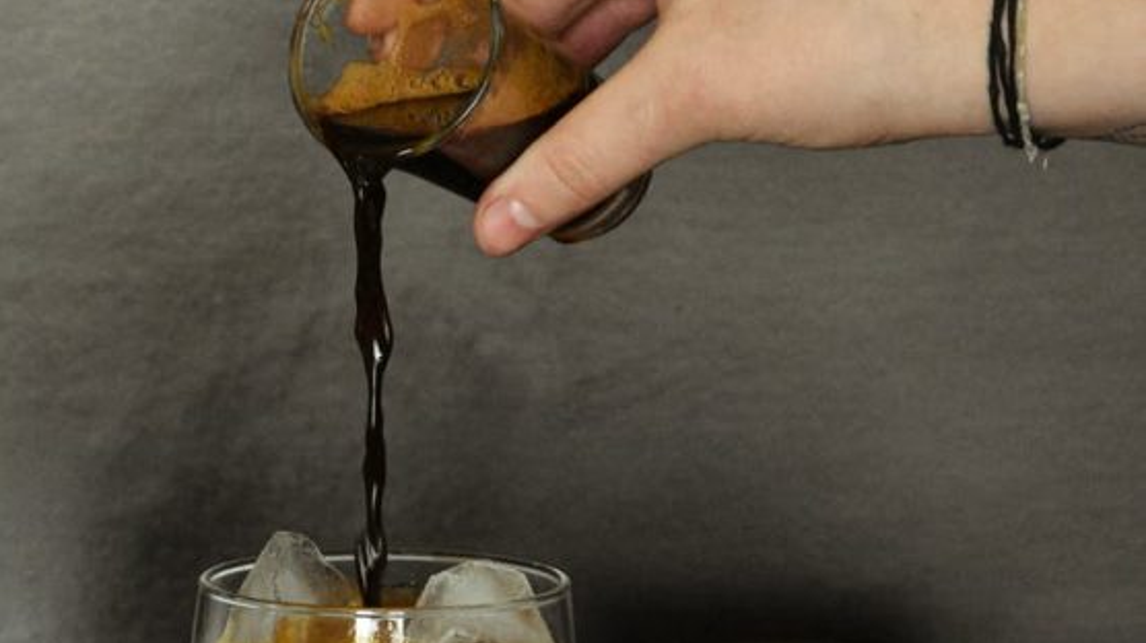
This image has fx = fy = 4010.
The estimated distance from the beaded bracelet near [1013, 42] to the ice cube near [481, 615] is 19.3 centimetres.
